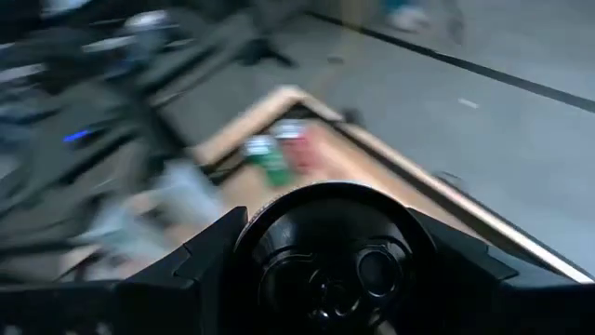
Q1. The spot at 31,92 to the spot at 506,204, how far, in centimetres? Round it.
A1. about 160cm

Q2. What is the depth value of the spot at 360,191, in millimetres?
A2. about 83mm

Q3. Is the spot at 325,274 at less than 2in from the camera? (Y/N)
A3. N

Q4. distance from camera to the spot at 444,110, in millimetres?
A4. about 1774mm

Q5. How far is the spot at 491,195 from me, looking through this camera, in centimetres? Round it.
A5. about 138cm

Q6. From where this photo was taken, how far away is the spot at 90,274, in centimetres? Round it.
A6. about 51cm

